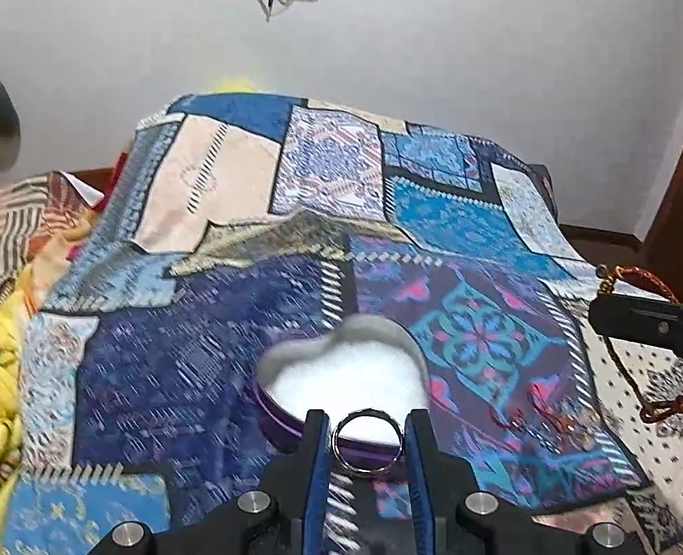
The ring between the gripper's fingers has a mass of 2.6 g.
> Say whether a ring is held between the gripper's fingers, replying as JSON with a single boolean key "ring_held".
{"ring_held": true}
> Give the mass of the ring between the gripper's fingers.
2.6 g
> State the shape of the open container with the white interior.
Heart-shaped
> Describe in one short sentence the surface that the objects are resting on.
The objects are resting on a colorful patchwork-style fabric cover.
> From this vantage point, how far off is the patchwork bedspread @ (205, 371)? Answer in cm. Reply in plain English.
24.5 centimeters or so.
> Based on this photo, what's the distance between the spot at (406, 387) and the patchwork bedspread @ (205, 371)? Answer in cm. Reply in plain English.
About 12.2 centimeters, straight-line.
